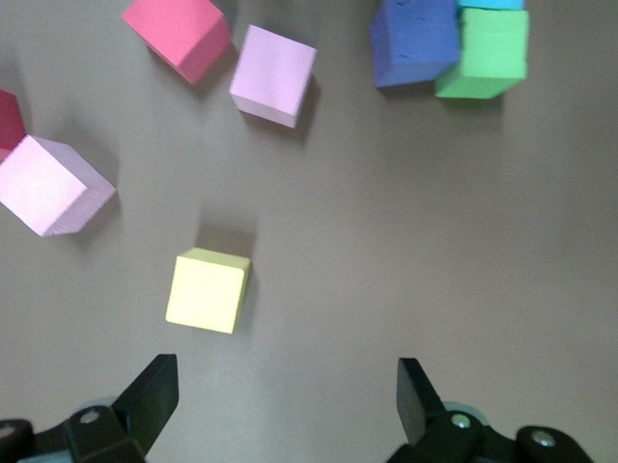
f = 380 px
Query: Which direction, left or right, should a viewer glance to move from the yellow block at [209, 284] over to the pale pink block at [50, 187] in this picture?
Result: Left.
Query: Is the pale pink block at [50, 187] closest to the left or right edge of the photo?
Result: Left.
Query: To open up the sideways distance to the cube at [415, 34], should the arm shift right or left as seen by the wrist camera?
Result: Left.
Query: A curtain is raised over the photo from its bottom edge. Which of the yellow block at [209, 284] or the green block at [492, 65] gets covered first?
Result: The yellow block.
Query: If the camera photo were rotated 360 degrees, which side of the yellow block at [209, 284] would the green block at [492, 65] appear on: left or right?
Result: Right.
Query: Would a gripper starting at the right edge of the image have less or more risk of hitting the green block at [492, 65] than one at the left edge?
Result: More.
